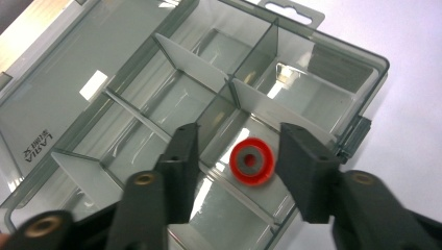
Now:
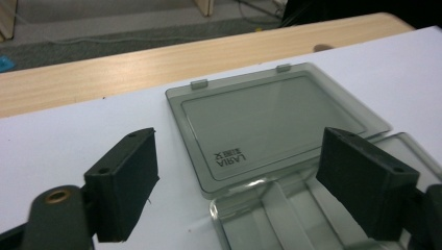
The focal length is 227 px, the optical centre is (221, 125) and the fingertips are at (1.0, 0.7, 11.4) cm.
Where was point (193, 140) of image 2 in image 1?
[7, 148]
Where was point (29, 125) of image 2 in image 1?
out of view
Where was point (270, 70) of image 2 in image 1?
[70, 5]
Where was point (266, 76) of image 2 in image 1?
[70, 18]
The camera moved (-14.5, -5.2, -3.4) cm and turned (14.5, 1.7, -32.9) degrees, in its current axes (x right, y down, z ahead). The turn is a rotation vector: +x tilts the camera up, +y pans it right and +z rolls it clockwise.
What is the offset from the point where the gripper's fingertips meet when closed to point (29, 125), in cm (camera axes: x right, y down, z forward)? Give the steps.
Same point in image 1: out of view, so can't triangulate
Depth by eye ≈ 22.6 cm
Right of the camera ≈ -19.3 cm
Down from the camera ≈ 0.0 cm
Offset = (right, down, depth) - fingertips = (-19.3, 0.0, 22.6) - (1.0, 0.7, 11.4) = (-20.3, -0.7, 11.2) cm
Between the fingers? no
